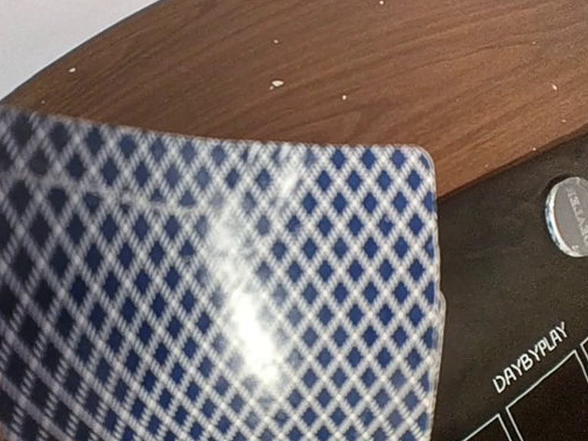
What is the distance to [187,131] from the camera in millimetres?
297

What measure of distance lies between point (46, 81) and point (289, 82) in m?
0.26

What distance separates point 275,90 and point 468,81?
0.533 feet

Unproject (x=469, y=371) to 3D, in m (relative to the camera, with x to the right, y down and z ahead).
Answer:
(0.115, 0.097, 0.225)

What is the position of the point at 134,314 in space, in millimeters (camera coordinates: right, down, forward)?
(-21, 12, 48)

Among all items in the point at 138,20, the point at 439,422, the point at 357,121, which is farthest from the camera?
the point at 138,20

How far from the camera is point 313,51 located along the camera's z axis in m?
0.31

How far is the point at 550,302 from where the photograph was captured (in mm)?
234

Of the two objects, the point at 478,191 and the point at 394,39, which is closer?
the point at 478,191

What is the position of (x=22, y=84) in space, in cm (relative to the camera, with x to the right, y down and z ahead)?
(-29.1, -15.1, 33.8)

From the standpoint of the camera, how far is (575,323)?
228mm

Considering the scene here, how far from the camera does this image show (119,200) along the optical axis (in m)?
0.05

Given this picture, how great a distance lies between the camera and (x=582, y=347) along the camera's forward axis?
223mm

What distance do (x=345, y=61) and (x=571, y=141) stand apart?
0.663ft

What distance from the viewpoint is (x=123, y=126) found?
0.30 m

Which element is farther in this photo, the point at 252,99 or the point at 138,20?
the point at 138,20

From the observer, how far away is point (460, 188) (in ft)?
0.88

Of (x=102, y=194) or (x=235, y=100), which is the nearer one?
(x=102, y=194)

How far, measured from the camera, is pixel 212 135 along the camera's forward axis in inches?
11.55

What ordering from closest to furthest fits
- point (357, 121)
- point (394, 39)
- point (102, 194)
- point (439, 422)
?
point (102, 194) → point (439, 422) → point (357, 121) → point (394, 39)

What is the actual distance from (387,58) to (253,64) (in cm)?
11.3

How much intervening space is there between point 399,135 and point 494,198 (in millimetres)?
84

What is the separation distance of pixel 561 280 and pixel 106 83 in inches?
16.28
